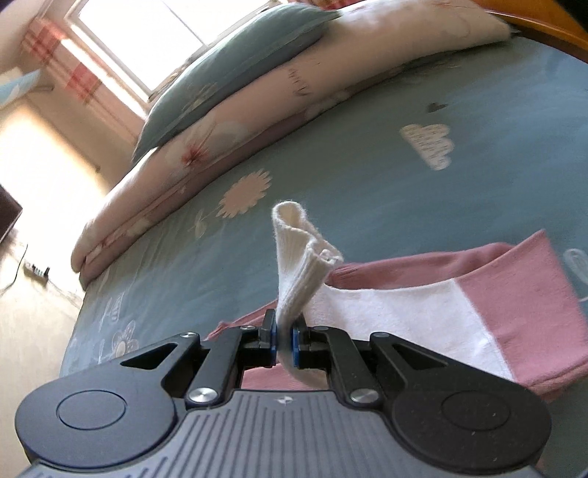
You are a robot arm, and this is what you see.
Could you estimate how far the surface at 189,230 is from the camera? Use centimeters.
Around 65.2 cm.
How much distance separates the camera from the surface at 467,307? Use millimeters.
Maybe 198 mm.
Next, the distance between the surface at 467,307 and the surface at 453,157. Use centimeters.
The distance is about 21.5 cm.
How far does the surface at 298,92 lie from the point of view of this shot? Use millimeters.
It's about 535 mm away.
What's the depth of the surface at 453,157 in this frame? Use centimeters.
It's about 30.4 cm away.
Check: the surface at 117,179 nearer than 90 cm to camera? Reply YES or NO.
NO
